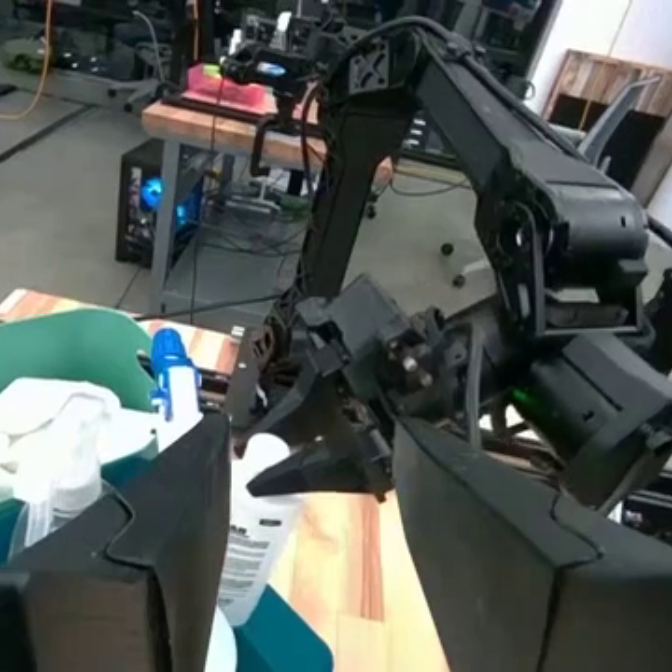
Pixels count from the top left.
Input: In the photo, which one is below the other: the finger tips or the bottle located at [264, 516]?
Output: The bottle located at [264, 516].
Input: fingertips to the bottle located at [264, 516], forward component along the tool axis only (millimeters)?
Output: 222 mm.
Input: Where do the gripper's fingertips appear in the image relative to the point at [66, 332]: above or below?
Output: Below.
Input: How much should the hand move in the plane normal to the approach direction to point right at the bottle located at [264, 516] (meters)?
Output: Left: 0.012 m, down: 0.176 m.
